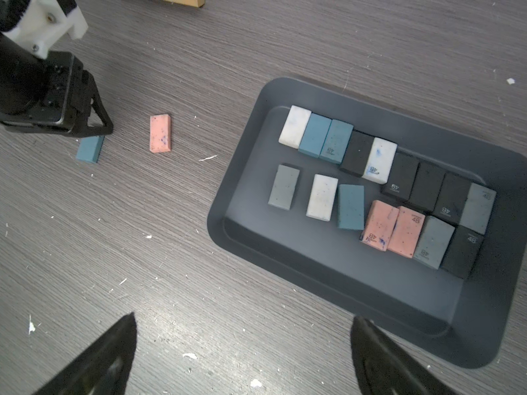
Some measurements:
Say right or left: which way should the pink eraser at [160, 121] move to be centred horizontally in this photo?
right
Which direction, right or left, gets the pink eraser at [160, 121] over to the small light-blue rectangular rubber eraser at [318, 125]?
right
For a robot that picked up the white eraser at [325, 184], which way would it carry it to reach the pink eraser at [160, 121], left or right in the frame?
left
Would a 5 cm gap between the fingers be too small for the white eraser at [325, 184]? (Y/N)
N
